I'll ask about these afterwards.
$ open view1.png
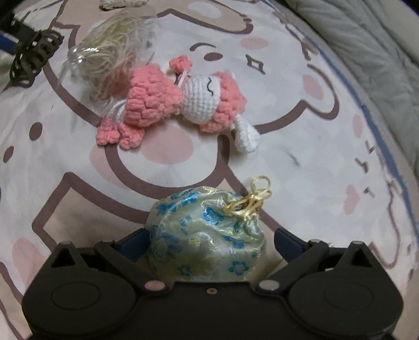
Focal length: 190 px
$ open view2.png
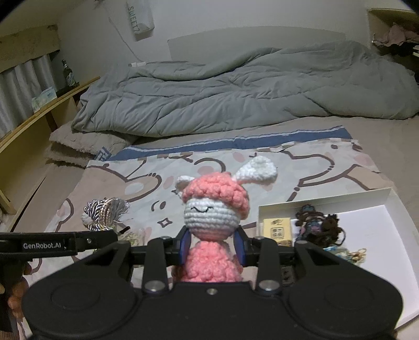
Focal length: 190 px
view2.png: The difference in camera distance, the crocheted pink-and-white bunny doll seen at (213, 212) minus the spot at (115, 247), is 4cm.
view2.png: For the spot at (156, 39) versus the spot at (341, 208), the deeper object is the spot at (156, 39).
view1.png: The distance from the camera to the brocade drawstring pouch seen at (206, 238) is 11cm.
